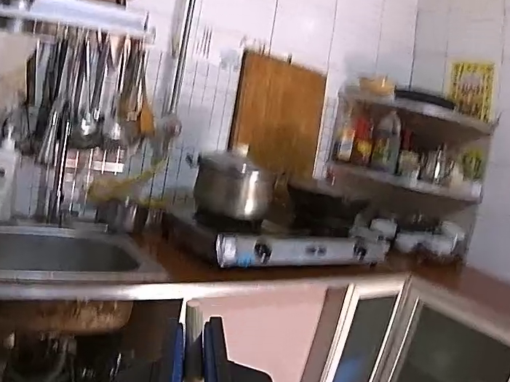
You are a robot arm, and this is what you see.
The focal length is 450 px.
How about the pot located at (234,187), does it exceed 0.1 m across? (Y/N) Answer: Y.
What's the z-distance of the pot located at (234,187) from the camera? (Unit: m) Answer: 1.28
